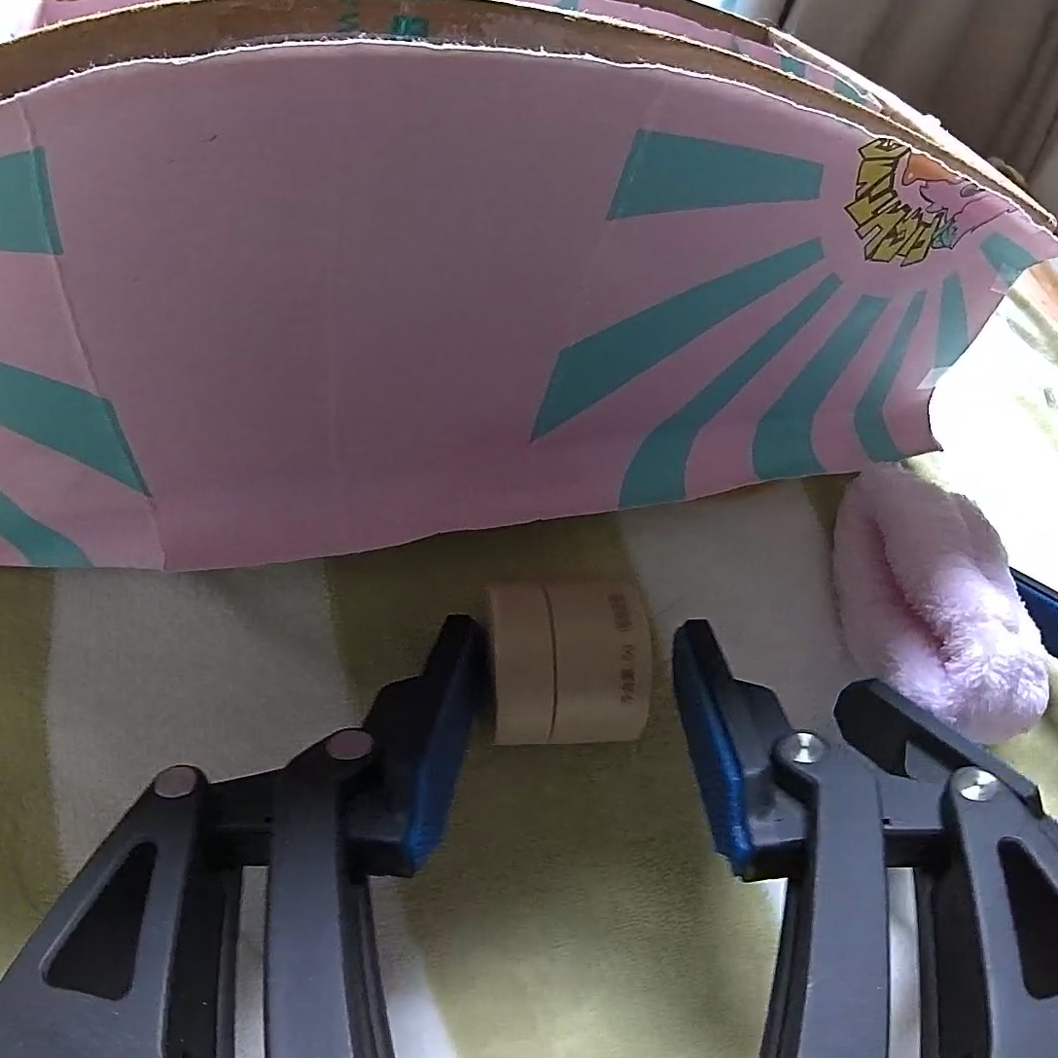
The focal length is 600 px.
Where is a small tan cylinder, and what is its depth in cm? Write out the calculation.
Location: (569, 662)
Edge pixels: (491, 665), (653, 660)
Span in the image = √((653 − 491)² + (665 − 660)²) = 162 px
Physical span ≈ 3.0 cm
Depth = focal length × physical span ÷ span in the image = 600 × 3.0 ÷ 162 = 11.1 cm
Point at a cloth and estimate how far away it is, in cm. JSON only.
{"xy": [938, 609], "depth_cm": 11.9}
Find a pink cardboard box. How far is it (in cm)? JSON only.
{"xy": [345, 307], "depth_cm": 7.7}
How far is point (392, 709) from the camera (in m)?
0.09
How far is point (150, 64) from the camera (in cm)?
3.9
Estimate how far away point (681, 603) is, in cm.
14.3
